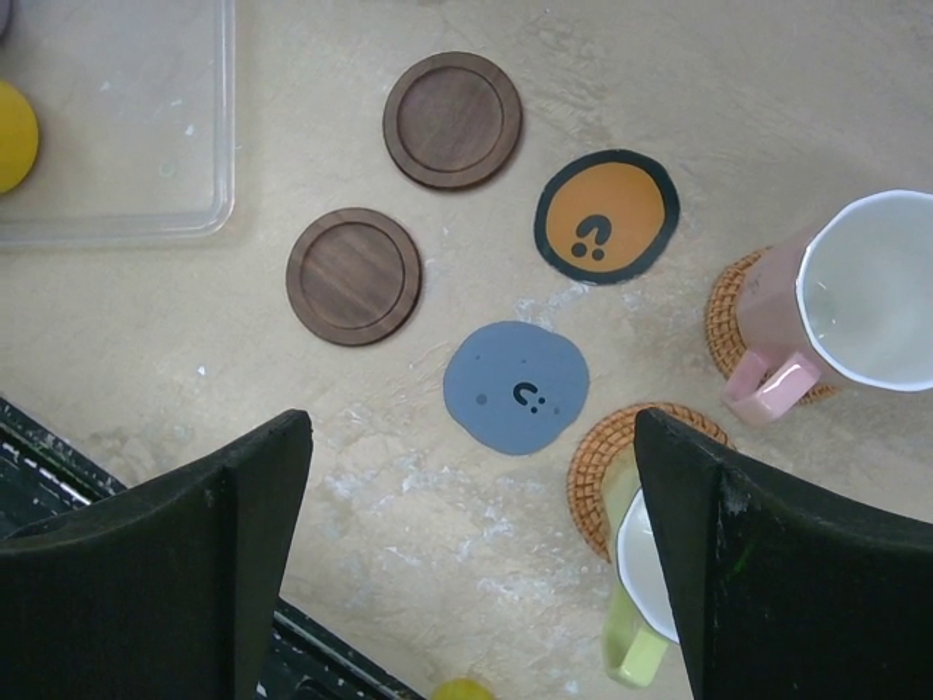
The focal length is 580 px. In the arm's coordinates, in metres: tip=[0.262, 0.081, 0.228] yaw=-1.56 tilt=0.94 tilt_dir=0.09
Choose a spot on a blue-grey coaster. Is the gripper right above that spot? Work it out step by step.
Blue-grey coaster: pixel (516, 385)
Where the gripper would land: (510, 397)
Gap right in the picture ≈ 0.004 m
Gap up in the picture ≈ 0.008 m
Picture right, in the arm's axes = (cos(yaw), sin(yaw)) = (cos(-1.56), sin(-1.56)) = (0.011, -1.000)
Picture up, in the arm's axes = (-sin(yaw), cos(yaw)) = (1.000, 0.011)
Move = gap right × picture right + gap up × picture up = 0.004 × (0.011, -1.000) + 0.008 × (1.000, 0.011) = (0.008, -0.004) m
New position = tip + move = (0.262, 0.081) + (0.008, -0.004) = (0.270, 0.077) m
Length of the move = √(0.008² + (-0.004)²) = 0.009 m
Lined up (within 0.02 m)? 0.009 < 0.02, so yes
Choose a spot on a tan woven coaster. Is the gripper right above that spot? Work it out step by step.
Tan woven coaster: pixel (596, 458)
Where the gripper would land: (510, 397)
Gap right in the picture ≈ 0.054 m
Gap up in the picture ≈ -0.038 m
Picture right, in the arm's axes = (cos(yaw), sin(yaw)) = (cos(-1.56), sin(-1.56)) = (0.011, -1.000)
Picture up, in the arm's axes = (-sin(yaw), cos(yaw)) = (1.000, 0.011)
Move = gap right × picture right + gap up × picture up = 0.054 × (0.011, -1.000) + (-0.038) × (1.000, 0.011) = (-0.037, -0.054) m
New position = tip + move = (0.262, 0.081) + (-0.037, -0.054) = (0.225, 0.027) m
Length of the move = √((-0.037)² + (-0.054)²) = 0.065 m
Lined up (within 0.02 m)? 0.065 ≥ 0.02, so no
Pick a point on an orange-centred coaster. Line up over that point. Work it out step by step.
Orange-centred coaster: pixel (607, 215)
Where the gripper would land: (510, 397)
Gap right in the picture ≈ 0.061 m
Gap up in the picture ≈ 0.115 m
Picture right, in the arm's axes = (cos(yaw), sin(yaw)) = (cos(-1.56), sin(-1.56)) = (0.011, -1.000)
Picture up, in the arm's axes = (-sin(yaw), cos(yaw)) = (1.000, 0.011)
Move = gap right × picture right + gap up × picture up = 0.061 × (0.011, -1.000) + 0.115 × (1.000, 0.011) = (0.116, -0.060) m
New position = tip + move = (0.262, 0.081) + (0.116, -0.060) = (0.378, 0.021) m
Length of the move = √(0.116² + (-0.060)²) = 0.131 m
Lined up before moving (within 0.02 m)? 0.131 ≥ 0.02, so no
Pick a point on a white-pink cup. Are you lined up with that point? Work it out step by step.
White-pink cup: pixel (859, 301)
Where the gripper would land: (510, 397)
Gap right in the picture ≈ 0.192 m
Gap up in the picture ≈ 0.053 m
Picture right, in the arm's axes = (cos(yaw), sin(yaw)) = (cos(-1.56), sin(-1.56)) = (0.011, -1.000)
Picture up, in the arm's axes = (-sin(yaw), cos(yaw)) = (1.000, 0.011)
Move = gap right × picture right + gap up × picture up = 0.192 × (0.011, -1.000) + 0.053 × (1.000, 0.011) = (0.055, -0.191) m
New position = tip + move = (0.262, 0.081) + (0.055, -0.191) = (0.317, -0.110) m
Length of the move = √(0.055² + (-0.191)²) = 0.199 m
Lined up (within 0.02 m)? 0.199 ≥ 0.02, so no
